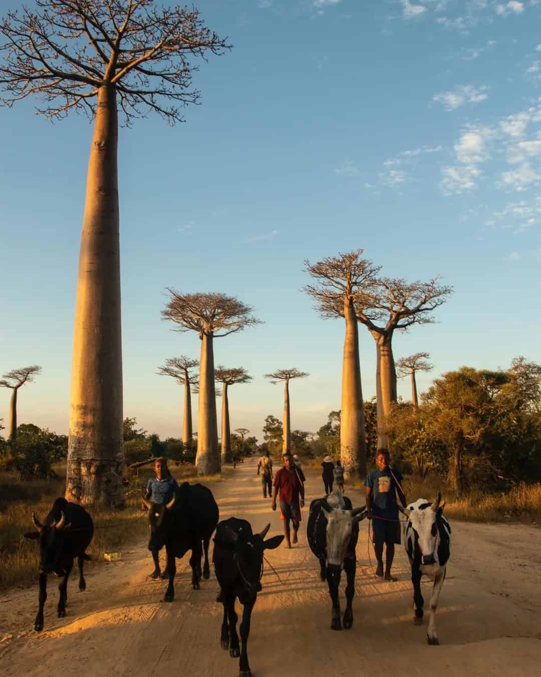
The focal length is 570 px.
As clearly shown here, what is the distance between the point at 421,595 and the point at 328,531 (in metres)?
1.12

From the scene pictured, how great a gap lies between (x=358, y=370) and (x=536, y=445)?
912cm

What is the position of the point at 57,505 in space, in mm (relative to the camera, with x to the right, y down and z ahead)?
(-2066, 1614, 5566)

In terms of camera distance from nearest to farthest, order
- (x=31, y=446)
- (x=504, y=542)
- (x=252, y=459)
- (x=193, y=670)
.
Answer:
(x=193, y=670)
(x=504, y=542)
(x=31, y=446)
(x=252, y=459)

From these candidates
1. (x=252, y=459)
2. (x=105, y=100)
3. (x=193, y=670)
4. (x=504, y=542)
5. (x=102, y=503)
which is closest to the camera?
(x=193, y=670)

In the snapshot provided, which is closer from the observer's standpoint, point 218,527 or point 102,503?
point 218,527

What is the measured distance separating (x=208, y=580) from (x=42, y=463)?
11542mm

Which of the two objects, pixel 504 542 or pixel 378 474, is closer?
pixel 378 474

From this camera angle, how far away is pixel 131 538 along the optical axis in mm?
9375

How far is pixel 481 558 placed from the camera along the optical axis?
7.70 metres

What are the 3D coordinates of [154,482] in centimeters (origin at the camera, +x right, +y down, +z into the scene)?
(-138, 171, 684)

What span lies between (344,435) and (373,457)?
3207mm

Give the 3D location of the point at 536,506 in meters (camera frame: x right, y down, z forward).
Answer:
(5.28, 3.32, 11.39)

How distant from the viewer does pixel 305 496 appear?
51.1ft

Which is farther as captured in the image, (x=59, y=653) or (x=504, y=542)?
(x=504, y=542)

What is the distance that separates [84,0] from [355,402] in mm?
15581

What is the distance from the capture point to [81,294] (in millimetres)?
11578

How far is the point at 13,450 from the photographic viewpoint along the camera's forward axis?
16531 mm

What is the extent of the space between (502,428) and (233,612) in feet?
35.6

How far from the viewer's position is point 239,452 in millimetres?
54531

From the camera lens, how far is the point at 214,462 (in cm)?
2625

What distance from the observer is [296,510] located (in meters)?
8.45

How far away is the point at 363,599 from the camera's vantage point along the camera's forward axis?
5.79 m
